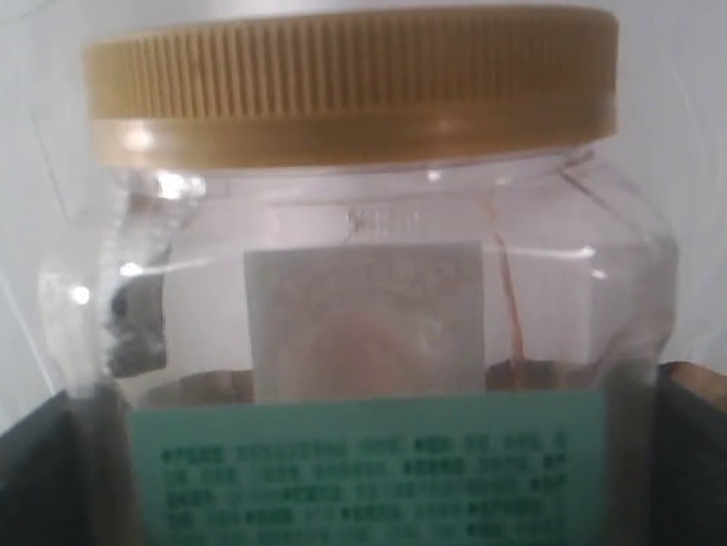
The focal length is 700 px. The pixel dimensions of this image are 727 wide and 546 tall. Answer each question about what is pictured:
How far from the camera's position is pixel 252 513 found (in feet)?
0.234

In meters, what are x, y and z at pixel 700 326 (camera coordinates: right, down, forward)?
(0.227, 0.036, 0.486)

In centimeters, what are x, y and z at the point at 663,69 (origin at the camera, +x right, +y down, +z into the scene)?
(18.3, -12.5, 43.2)

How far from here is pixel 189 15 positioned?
17.42 inches

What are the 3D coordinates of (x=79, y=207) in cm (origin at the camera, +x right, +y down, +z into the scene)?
(-19.9, -4.6, 48.9)

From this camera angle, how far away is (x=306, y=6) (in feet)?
1.427

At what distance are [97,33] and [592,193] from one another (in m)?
0.336

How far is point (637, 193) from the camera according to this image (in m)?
0.459

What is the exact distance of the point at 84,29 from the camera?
448 millimetres

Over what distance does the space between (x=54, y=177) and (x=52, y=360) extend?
140 millimetres

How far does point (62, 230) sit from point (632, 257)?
389 millimetres

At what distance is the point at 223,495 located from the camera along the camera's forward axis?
72 millimetres

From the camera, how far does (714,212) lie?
1.506 ft

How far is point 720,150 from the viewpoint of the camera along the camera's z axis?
446mm

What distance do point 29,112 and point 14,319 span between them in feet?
0.507

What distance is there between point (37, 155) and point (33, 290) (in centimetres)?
10.1

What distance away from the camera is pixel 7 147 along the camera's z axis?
477 millimetres
